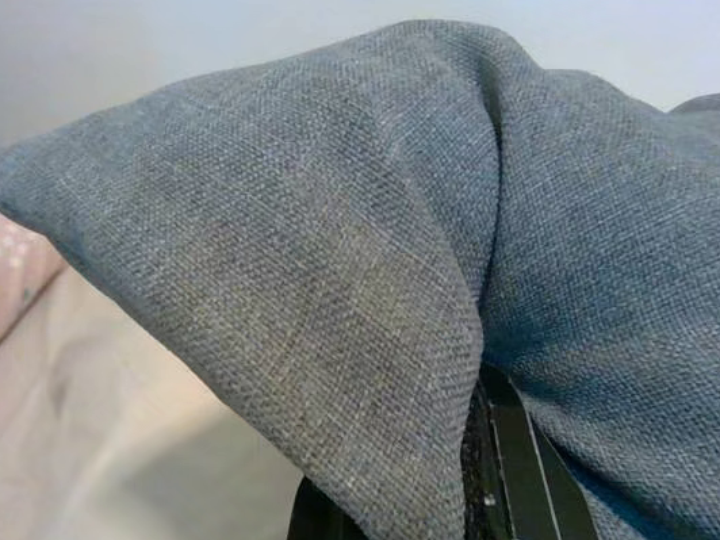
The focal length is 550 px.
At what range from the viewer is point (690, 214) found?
8.3 cm

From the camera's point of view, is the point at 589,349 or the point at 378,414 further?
the point at 589,349

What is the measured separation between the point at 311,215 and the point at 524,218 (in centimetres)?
3.7

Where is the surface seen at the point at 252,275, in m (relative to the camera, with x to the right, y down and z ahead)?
(-0.013, 0.001, 0.069)

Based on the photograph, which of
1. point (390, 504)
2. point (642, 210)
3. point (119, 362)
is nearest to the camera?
point (390, 504)

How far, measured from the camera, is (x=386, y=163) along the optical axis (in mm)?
79

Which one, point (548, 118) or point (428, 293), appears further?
point (548, 118)

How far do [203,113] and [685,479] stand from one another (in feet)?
0.279

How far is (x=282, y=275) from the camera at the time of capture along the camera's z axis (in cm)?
6.9

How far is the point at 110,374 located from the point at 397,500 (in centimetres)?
41.6

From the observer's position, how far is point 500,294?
9.2cm

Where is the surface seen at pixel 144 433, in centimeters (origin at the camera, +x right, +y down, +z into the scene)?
(-14.1, 10.7, 35.5)

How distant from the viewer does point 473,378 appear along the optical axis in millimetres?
74

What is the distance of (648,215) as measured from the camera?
84 millimetres

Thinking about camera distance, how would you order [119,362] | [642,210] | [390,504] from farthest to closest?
[119,362], [642,210], [390,504]

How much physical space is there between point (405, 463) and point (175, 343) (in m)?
0.031

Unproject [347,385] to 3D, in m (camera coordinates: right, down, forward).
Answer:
(-0.002, 0.013, 0.064)

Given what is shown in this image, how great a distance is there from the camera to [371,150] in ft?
0.260

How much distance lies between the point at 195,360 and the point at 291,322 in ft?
0.041

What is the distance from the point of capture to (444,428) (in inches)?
2.55

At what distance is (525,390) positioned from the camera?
9.4 centimetres
